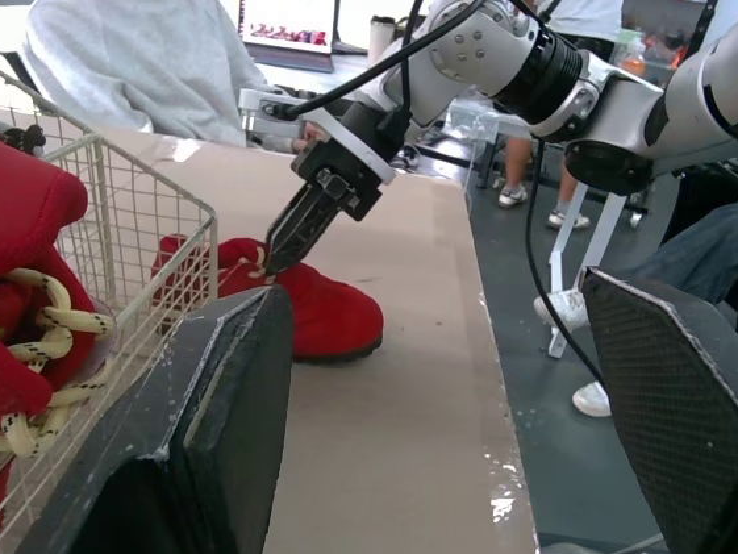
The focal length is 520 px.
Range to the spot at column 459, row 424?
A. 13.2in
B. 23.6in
A.

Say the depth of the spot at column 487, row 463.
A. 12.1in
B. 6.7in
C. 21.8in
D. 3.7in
A.

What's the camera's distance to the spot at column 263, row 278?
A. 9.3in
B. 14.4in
B.

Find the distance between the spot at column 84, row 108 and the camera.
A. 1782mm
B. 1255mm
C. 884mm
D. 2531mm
C.

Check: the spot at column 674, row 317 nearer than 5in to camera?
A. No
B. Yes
B.

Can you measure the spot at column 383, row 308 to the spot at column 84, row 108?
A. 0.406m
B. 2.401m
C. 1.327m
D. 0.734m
D.

